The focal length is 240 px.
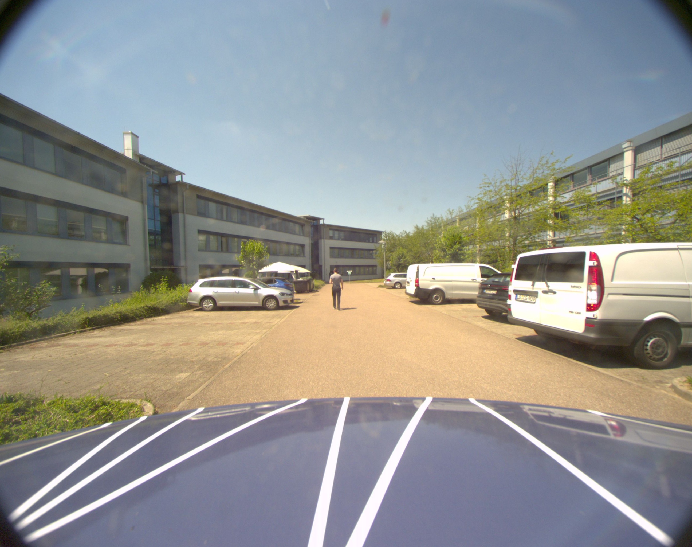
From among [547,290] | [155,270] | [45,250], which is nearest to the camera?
[547,290]

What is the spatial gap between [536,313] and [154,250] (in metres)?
24.4

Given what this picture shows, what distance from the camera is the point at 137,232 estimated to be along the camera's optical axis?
1728 centimetres

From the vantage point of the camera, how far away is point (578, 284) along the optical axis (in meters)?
3.67

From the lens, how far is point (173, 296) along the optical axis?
428 inches

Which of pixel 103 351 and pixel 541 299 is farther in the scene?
pixel 103 351

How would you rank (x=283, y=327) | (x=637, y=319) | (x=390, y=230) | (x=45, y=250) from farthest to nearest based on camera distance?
(x=390, y=230) → (x=45, y=250) → (x=283, y=327) → (x=637, y=319)

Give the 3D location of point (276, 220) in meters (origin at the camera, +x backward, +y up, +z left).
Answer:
(-31.97, 7.30, 9.31)

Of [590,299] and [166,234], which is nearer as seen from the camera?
[590,299]

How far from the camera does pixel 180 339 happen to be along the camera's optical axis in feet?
21.4

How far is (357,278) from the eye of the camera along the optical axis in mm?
46736

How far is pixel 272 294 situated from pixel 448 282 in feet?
25.4

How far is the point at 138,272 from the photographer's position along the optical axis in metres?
17.3

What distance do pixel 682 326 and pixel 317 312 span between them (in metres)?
9.25

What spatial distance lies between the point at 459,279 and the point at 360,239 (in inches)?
1466

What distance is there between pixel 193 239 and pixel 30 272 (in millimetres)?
10807

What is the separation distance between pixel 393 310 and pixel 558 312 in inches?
265

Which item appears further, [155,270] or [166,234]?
[166,234]

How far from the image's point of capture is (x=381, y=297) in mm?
15921

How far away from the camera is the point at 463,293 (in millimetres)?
10857

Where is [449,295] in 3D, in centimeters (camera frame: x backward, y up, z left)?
(-1087, -87, -458)

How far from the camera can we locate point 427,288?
10.9 metres

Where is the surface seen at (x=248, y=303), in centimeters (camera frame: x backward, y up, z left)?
(-1038, -116, 422)
